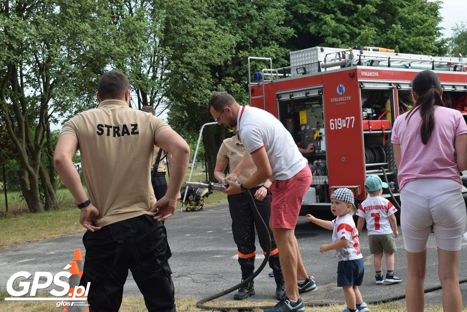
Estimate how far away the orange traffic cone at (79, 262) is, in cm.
493.8
